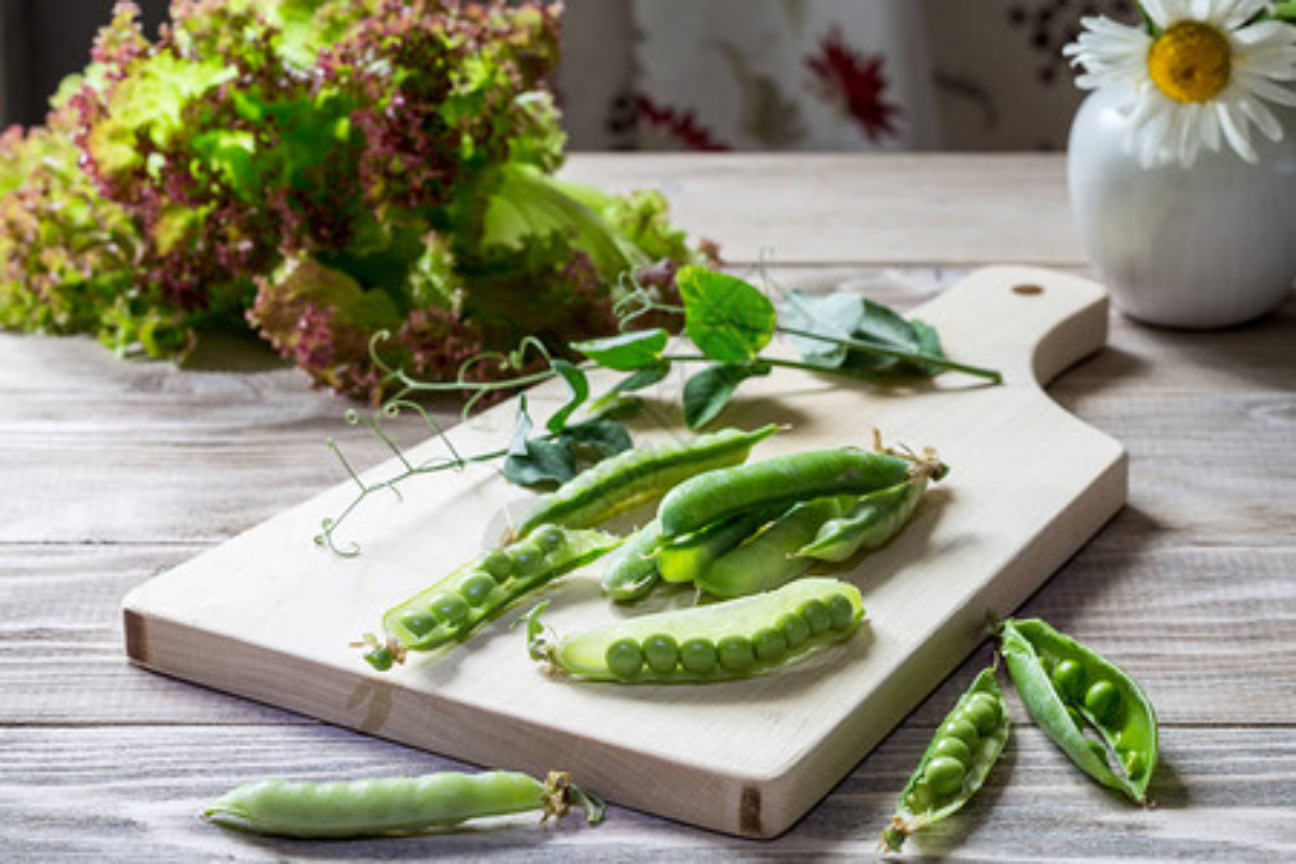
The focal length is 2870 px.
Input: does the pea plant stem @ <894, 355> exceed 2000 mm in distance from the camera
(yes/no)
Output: no
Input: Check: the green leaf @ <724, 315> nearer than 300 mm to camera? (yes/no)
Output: no
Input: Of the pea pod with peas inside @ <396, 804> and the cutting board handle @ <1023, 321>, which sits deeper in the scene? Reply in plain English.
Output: Of the two, the pea pod with peas inside @ <396, 804> and the cutting board handle @ <1023, 321>, the farther is the cutting board handle.
